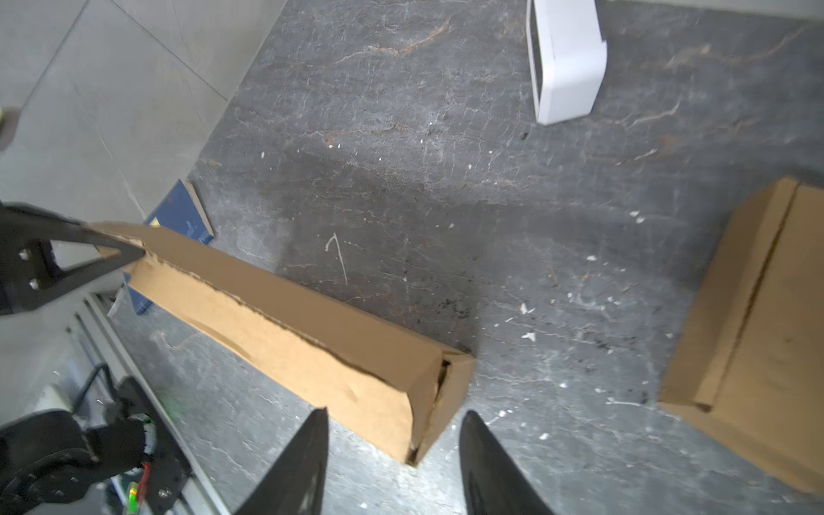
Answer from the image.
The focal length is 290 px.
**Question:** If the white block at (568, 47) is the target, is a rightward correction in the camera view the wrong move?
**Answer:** No.

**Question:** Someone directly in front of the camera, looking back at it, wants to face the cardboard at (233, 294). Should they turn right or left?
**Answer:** Right.

